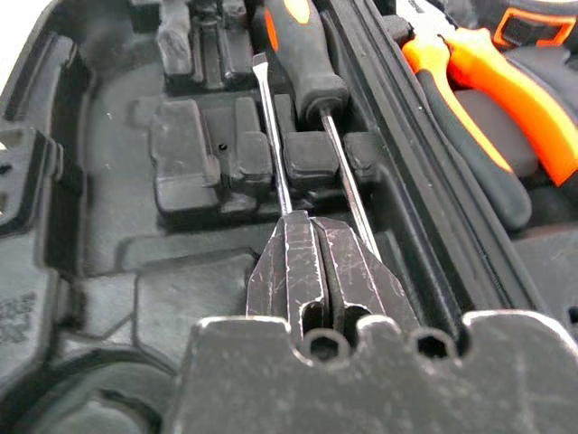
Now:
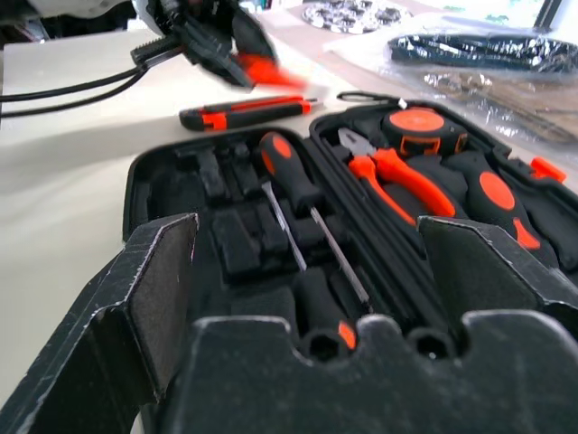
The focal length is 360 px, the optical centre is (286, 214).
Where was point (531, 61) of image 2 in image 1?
out of view
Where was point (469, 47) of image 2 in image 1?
out of view
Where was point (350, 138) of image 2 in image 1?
[415, 6]
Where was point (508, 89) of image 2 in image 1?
out of view
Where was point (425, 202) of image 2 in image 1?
[527, 128]
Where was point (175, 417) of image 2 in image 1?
on the gripper
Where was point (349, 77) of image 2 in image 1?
out of view
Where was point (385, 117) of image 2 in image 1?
out of view
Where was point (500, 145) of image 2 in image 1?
out of view
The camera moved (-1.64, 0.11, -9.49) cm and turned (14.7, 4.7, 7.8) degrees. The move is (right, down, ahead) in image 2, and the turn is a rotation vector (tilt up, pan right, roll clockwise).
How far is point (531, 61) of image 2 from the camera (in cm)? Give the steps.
Same point in image 1: out of view, so can't triangulate
Depth ≈ 37.7 cm
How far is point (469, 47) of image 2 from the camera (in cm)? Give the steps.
Same point in image 1: out of view, so can't triangulate
Depth ≈ 41.2 cm
